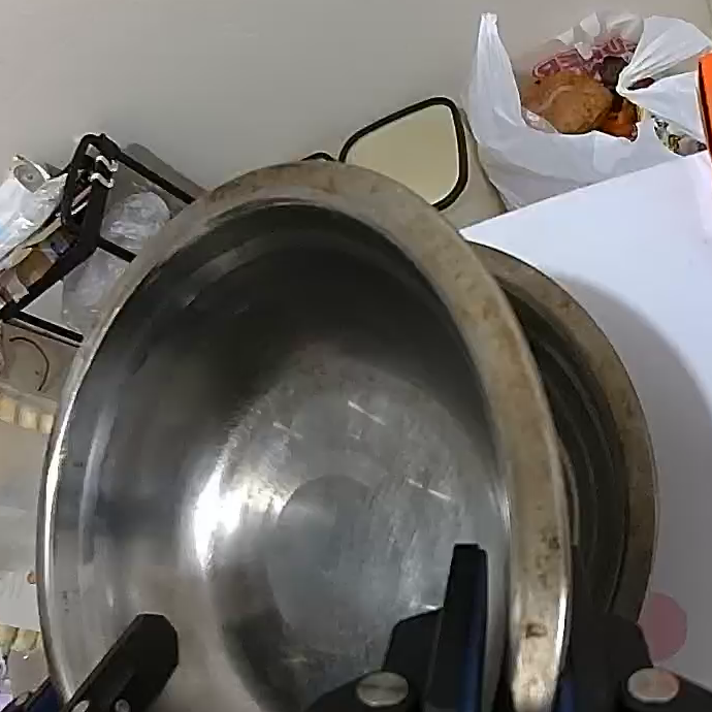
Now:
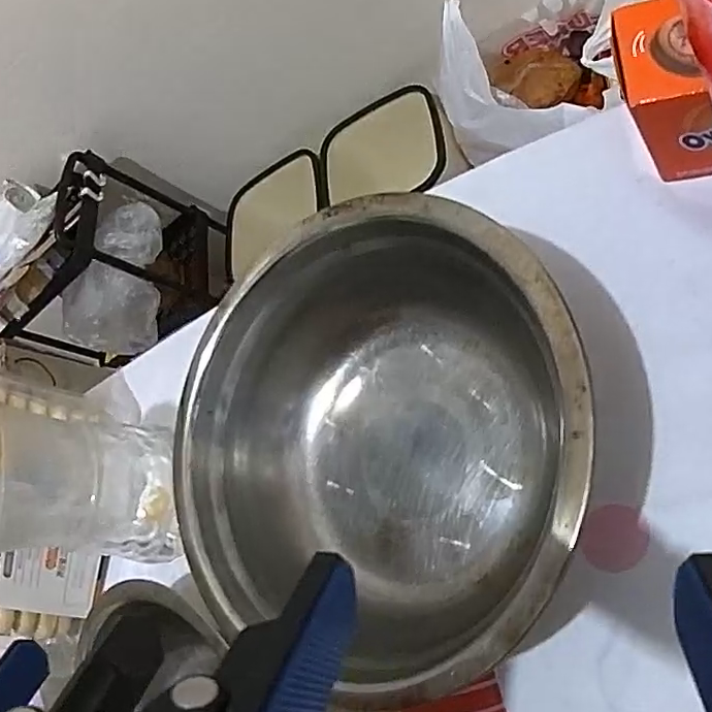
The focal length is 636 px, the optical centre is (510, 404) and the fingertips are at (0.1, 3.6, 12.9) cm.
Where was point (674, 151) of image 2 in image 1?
out of view
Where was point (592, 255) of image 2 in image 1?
[652, 321]
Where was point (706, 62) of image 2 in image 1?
out of view
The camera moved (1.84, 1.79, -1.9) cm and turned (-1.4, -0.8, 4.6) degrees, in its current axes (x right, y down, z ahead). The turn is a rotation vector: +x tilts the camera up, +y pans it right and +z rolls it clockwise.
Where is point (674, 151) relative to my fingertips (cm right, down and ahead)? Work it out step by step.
Match in image 1: out of view, so can't triangulate
Depth ≈ 20.9 cm
Right of the camera ≈ 5.9 cm
Down from the camera ≈ -9.0 cm
Offset = (right, down, depth) − fingertips = (5.9, -9.0, 20.9) − (0.1, 3.6, 12.9) = (5.8, -12.6, 8.0) cm
Would closing now pinch that exact spot? no
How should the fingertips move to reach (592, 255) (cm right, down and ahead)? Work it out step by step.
Match in image 1: (652, 321)
Lens distortion: small
Corrected for the turn = (652, 321) rotated by (1.4, 0.8, -4.6) degrees = (654, 293)
Parallax in x = 654 − 592 = 62 px
Pixels from centre = 654 − 510 = 144 px
Depth = (focal length × move right − pixels from centre × move ahead) / parallax = (636 × 1.84 − 144 × (-1.9)) / 62 = (1170.24 − (-273.6)) / 62 = 1443.84 / 62 = 23.3 cm
Right of the camera ≈ 3.1 cm
Down from the camera ≈ -5.6 cm
Offset = (right, down, depth) − fingertips = (3.1, -5.6, 23.3) − (0.1, 3.6, 12.9) = (3.0, -9.2, 10.4) cm
Would closing now pinch that exact spot? no
